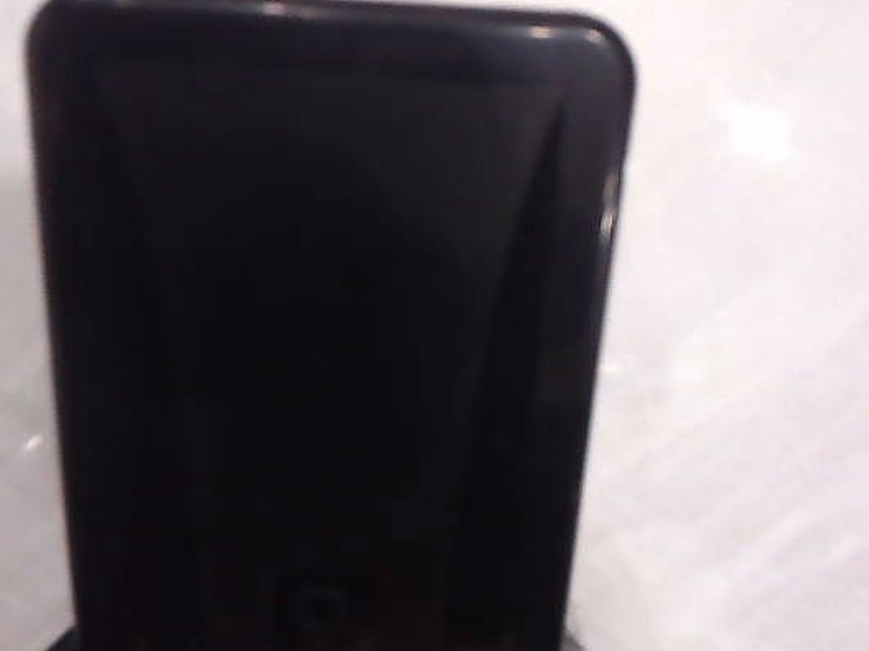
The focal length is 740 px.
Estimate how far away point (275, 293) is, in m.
0.07
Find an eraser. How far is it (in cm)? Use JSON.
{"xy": [326, 334], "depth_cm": 6.6}
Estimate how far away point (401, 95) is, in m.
0.06
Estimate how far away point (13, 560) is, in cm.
11.3
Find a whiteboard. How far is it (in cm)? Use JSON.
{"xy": [769, 334], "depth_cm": 10.3}
